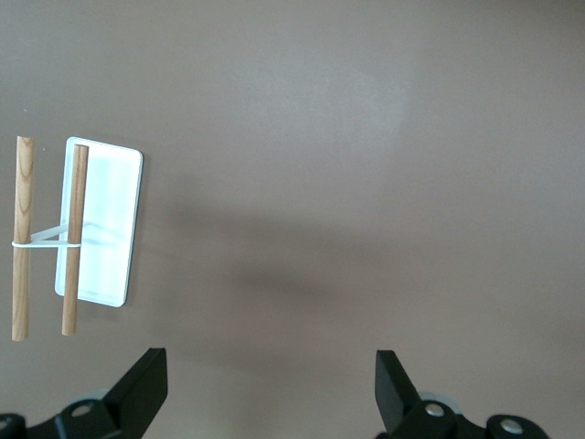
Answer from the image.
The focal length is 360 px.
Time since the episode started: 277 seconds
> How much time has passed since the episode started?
277 seconds
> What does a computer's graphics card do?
It processes and produces the images shown on the screen.
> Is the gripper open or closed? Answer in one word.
Open
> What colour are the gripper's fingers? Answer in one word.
Black
> Work out where to send the fingers, relative to themselves, to reach the rack at (100,224).
Should be 27.4cm left, 3.0cm up and 35.1cm forward.
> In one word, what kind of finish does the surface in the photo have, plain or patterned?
Plain
